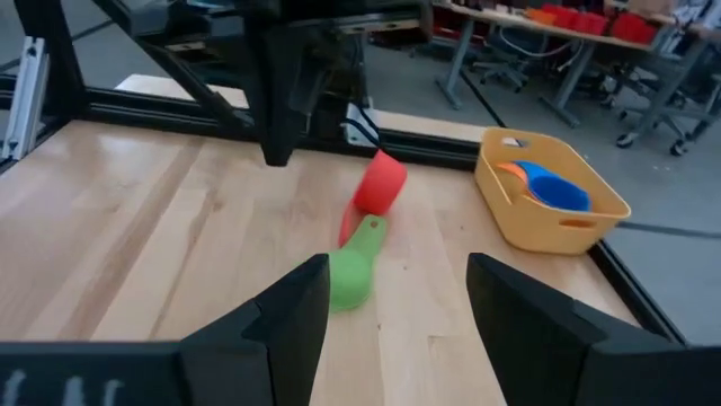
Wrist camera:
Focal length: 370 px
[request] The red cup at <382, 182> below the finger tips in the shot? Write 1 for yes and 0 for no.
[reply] 0
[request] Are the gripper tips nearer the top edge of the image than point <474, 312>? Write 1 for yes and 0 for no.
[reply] 1
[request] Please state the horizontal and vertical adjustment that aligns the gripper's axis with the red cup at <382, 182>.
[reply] right: 0.5in, down: 2.7in
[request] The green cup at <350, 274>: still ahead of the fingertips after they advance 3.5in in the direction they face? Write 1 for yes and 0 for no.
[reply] 1
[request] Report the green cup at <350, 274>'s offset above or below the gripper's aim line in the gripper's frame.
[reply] down: 4.9in
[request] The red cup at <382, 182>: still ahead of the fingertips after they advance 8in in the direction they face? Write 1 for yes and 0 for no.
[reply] 1
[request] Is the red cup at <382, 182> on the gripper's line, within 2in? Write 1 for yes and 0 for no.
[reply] 0
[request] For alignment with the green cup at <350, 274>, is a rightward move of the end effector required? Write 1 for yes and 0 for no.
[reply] 0
